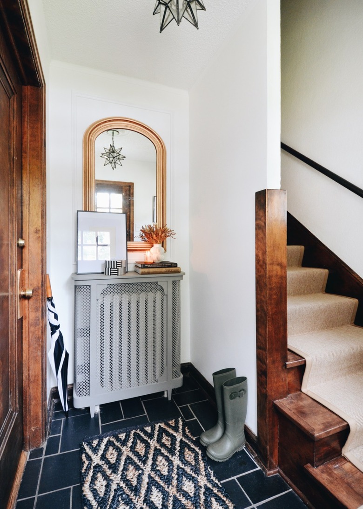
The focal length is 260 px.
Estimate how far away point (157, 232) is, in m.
2.295
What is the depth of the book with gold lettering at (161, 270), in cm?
210.0
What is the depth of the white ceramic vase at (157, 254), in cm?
227.7
